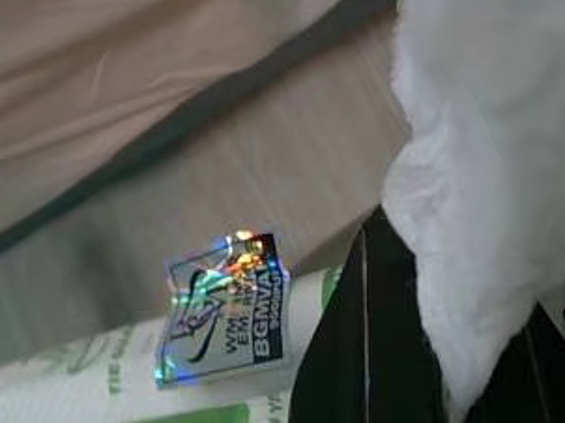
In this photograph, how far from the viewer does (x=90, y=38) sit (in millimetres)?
374

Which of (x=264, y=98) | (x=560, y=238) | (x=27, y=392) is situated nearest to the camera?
(x=560, y=238)

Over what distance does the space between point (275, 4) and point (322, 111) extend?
29.7cm

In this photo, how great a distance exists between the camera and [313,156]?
2.336ft

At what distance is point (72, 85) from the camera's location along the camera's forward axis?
0.41m

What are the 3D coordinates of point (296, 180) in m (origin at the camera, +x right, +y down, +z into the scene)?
(0.014, -0.031, 0.735)

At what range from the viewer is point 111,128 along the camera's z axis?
1.568 feet

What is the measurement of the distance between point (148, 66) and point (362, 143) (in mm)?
293

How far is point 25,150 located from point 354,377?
430 mm

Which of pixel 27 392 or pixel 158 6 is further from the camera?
pixel 158 6

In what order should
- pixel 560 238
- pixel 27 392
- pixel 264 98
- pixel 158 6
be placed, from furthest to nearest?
1. pixel 264 98
2. pixel 158 6
3. pixel 27 392
4. pixel 560 238

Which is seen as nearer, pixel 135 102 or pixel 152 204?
pixel 135 102

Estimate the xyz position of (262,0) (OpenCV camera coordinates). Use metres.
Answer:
(-0.011, -0.111, 0.391)

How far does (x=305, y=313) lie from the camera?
0.401 feet

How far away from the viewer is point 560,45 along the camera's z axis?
0.216ft

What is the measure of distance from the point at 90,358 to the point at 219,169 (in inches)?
26.04

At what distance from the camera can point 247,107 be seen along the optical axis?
75.8cm

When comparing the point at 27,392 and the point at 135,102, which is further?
the point at 135,102

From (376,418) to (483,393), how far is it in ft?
0.04

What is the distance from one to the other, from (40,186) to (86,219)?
0.41 m

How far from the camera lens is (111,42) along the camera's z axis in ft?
1.26

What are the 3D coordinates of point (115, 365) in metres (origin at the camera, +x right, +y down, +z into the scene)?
(-0.030, 0.028, 0.146)

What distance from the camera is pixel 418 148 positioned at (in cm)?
7.9
